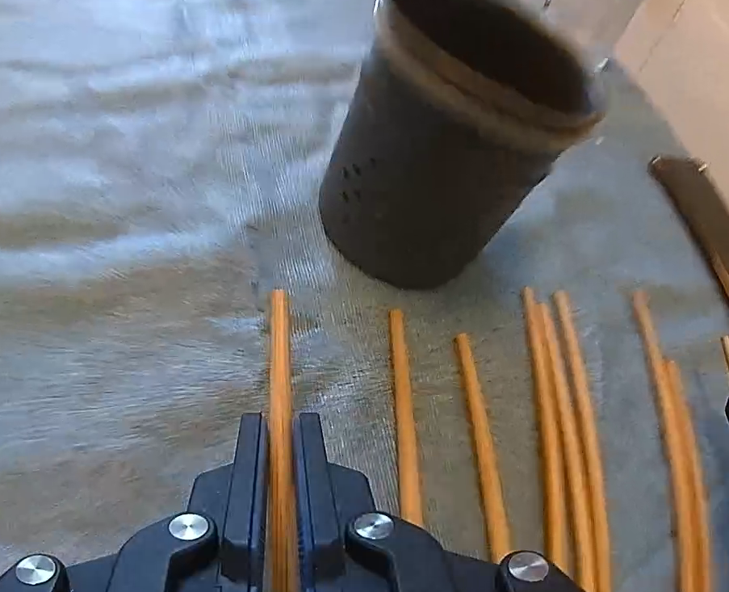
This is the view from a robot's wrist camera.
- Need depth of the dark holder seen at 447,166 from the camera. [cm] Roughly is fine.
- Maybe 15 cm.
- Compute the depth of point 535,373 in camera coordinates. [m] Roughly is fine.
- Roughly 0.20 m.
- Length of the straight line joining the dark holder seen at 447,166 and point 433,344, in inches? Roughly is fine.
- approx 3 in
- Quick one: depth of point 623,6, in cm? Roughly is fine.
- I'd estimate 34 cm.
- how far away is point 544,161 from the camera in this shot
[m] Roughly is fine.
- Its depth is about 0.14 m.
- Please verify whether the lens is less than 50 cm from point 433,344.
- Yes.
